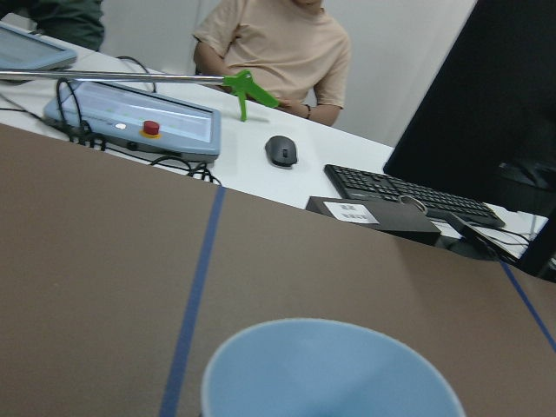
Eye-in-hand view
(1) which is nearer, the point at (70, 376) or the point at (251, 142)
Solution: the point at (70, 376)
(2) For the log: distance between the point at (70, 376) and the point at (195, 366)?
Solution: 7.9 centimeters
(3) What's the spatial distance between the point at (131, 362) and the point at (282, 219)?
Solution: 24.6 centimeters
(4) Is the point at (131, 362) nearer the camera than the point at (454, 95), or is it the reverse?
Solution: the point at (131, 362)
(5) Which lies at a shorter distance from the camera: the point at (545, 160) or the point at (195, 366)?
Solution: the point at (195, 366)
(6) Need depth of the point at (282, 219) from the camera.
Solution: 47.4 centimeters
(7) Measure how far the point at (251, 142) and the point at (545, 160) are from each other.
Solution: 50.6 centimeters
